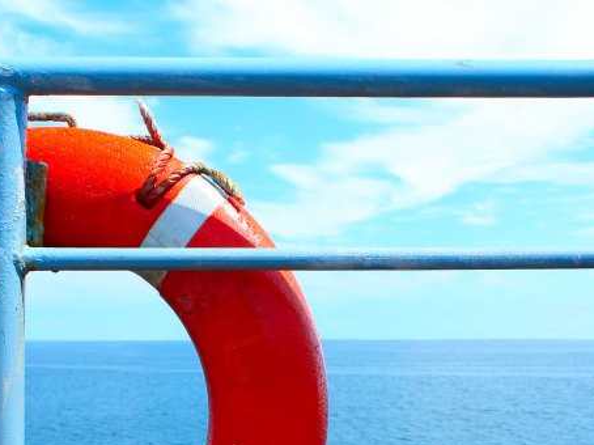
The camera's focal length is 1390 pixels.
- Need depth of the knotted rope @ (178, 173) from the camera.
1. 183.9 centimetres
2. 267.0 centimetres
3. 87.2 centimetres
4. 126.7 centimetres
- 1. 183.9 centimetres
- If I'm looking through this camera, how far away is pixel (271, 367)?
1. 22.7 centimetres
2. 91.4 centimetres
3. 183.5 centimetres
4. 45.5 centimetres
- 3. 183.5 centimetres
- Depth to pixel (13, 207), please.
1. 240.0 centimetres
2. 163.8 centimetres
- 2. 163.8 centimetres
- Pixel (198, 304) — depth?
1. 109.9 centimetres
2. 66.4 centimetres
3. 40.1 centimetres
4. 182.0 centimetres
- 4. 182.0 centimetres
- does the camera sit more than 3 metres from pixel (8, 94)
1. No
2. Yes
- 1. No
